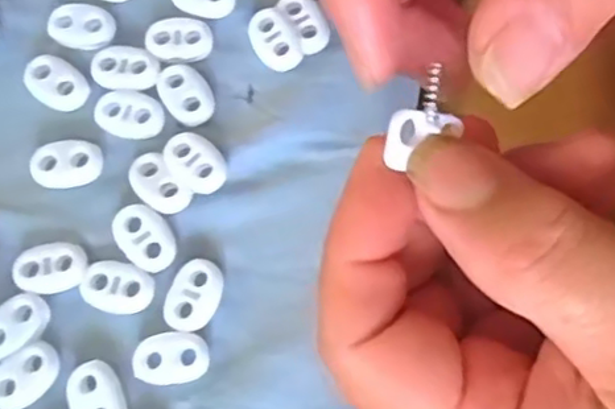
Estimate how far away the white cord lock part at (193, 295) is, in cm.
23.8
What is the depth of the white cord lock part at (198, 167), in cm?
24.8
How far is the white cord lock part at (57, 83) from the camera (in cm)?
25.8
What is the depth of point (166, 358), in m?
0.232
